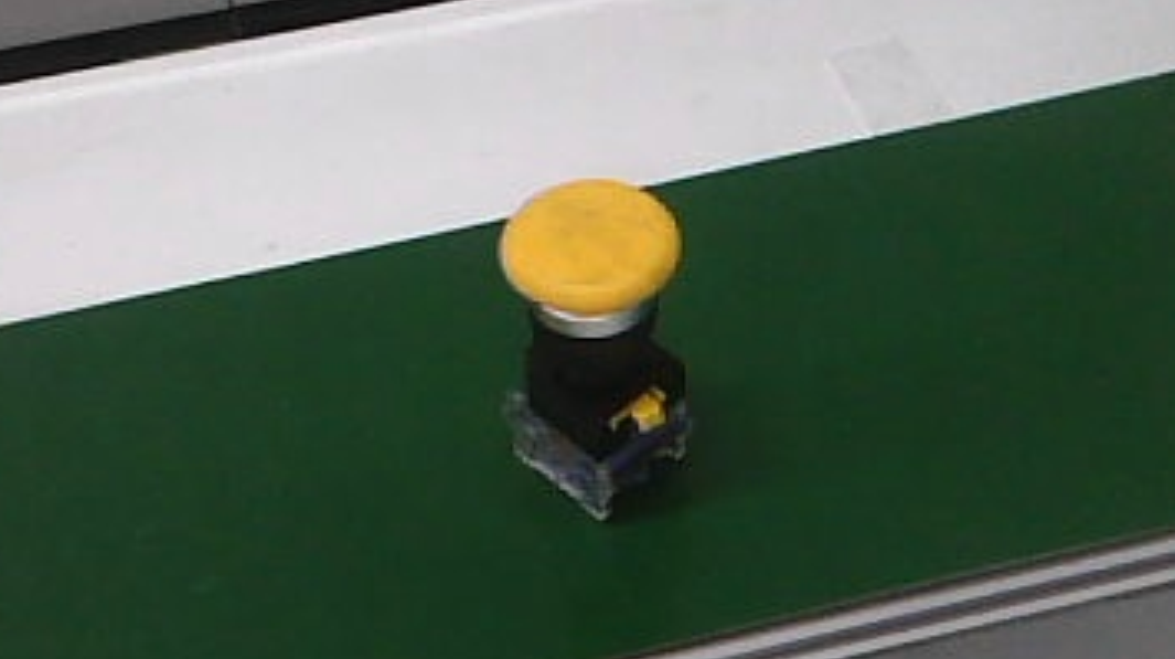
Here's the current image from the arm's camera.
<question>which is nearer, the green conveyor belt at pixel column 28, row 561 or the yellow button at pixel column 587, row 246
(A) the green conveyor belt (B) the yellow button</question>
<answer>(B)</answer>
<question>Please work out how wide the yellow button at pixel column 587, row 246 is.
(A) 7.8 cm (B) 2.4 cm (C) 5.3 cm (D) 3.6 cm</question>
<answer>(D)</answer>
